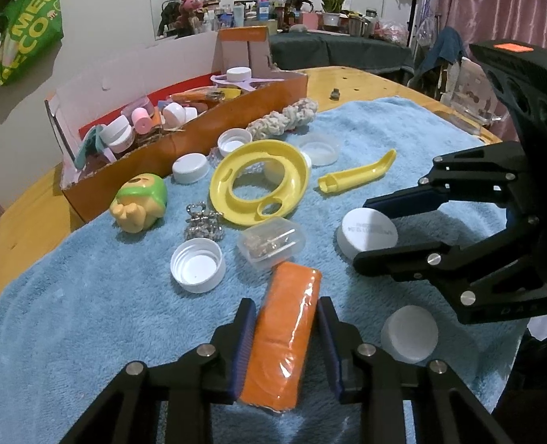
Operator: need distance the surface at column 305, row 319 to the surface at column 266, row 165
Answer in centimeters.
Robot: roughly 12.0 cm
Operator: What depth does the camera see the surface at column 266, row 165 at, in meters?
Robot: Roughly 0.185 m from the viewpoint.
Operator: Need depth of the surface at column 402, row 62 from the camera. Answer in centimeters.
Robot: Approximately 109.7 cm.
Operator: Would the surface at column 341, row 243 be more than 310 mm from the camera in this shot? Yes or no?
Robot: No
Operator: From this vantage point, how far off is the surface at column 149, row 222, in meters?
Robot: I'd estimate 0.159 m.
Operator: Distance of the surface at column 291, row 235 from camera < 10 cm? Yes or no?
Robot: No
